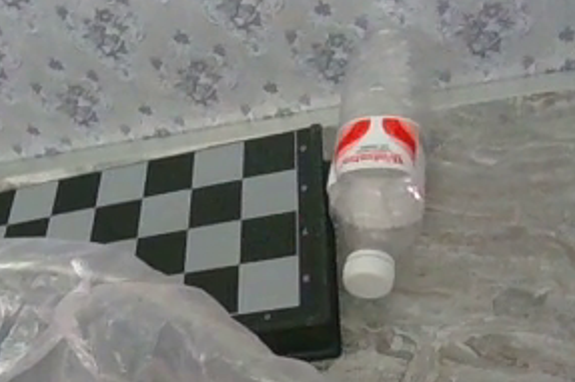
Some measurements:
[request] Should the camera pan left to bring the bottle at (377, 161) to the centre of the shot?
[reply] No
[request] If the camera turned away from the bottle at (377, 161) by mistake, from which edge of the view would the bottle at (377, 161) leave, right or left?
[reply] Right
